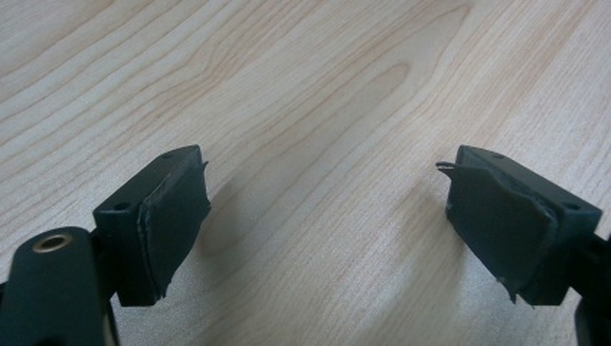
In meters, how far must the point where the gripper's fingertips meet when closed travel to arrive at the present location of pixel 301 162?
0.007

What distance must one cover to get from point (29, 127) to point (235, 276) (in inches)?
3.80

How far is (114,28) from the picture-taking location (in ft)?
0.442

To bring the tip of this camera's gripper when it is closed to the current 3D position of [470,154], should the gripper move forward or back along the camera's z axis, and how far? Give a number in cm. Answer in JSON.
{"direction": "back", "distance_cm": 2.3}

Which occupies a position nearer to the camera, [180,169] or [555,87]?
[180,169]

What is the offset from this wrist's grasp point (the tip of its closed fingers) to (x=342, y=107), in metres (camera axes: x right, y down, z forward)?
(0.009, -0.021, 0.012)

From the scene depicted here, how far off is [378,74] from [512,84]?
5.4 cm

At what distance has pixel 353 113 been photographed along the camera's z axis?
0.390 feet

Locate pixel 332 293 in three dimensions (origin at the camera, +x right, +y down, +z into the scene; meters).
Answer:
(0.008, 0.036, 0.094)

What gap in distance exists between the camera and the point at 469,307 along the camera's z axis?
92mm

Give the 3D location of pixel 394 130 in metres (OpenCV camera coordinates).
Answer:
(0.033, -0.016, 0.116)

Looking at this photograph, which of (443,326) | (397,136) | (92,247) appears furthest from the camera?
(397,136)

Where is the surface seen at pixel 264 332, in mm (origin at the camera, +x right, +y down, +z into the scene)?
(-12, 46, 89)

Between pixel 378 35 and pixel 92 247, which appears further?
pixel 378 35

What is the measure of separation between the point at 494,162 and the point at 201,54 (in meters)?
0.115

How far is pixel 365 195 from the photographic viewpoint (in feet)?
0.347

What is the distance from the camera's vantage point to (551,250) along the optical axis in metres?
0.062

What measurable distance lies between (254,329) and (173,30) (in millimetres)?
123

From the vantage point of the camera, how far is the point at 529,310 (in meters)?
0.092

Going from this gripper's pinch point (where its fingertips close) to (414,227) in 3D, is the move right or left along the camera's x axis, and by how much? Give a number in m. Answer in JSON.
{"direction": "right", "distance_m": 0.031}

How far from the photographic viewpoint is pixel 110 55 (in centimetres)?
12.9

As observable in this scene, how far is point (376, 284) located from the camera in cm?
9.5

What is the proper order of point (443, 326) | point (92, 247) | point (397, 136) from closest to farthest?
point (92, 247) → point (443, 326) → point (397, 136)

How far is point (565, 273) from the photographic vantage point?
2.52 inches

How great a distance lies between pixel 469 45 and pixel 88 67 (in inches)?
6.26

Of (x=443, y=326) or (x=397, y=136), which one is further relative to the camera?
(x=397, y=136)
